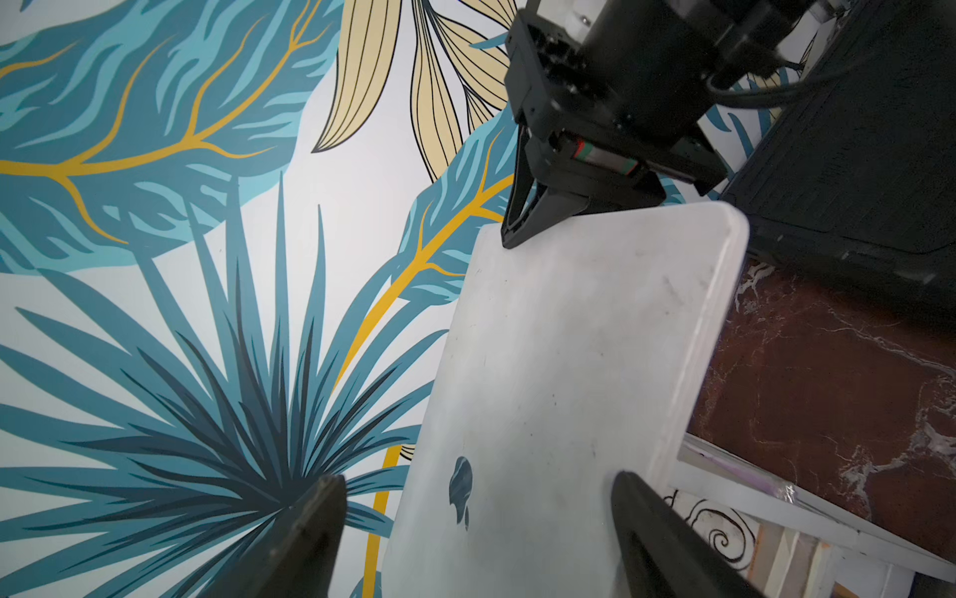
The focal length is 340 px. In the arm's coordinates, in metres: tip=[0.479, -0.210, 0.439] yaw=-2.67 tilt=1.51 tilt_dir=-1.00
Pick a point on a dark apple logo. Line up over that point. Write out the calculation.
Dark apple logo: pixel (461, 492)
Spot straight below the gripper: (579, 522)
Gap right in the image ≈ -0.088 m
Gap up in the image ≈ 0.050 m
Image right, in the arm's axes = (cos(yaw), sin(yaw)) = (cos(-2.67), sin(-2.67)) = (-0.891, -0.454)
Image up, in the arm's axes = (-sin(yaw), cos(yaw)) = (0.454, -0.891)
Move = gap right × image right + gap up × image up = -0.088 × (-0.891, -0.454) + 0.050 × (0.454, -0.891) = (0.101, -0.005) m
New position = tip + move = (0.479, -0.210) + (0.101, -0.005) = (0.580, -0.215) m
Length of the move = √(0.101² + (-0.005)²) = 0.101 m
Lined up to begin with (within 0.02 m)? 0.101 ≥ 0.02, so no
